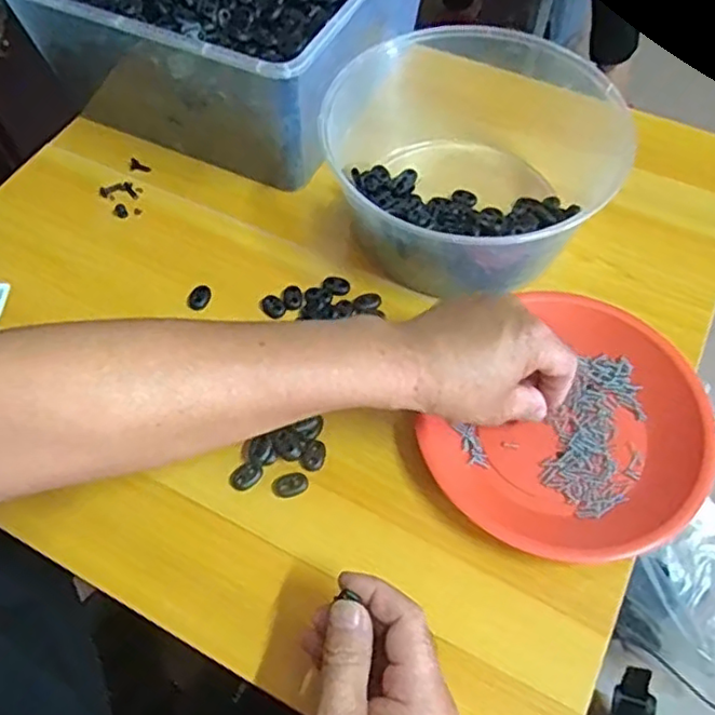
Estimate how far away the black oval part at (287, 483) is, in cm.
44.6
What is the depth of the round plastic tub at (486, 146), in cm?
53.4
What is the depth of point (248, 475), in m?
0.445
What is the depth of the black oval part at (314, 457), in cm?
45.4
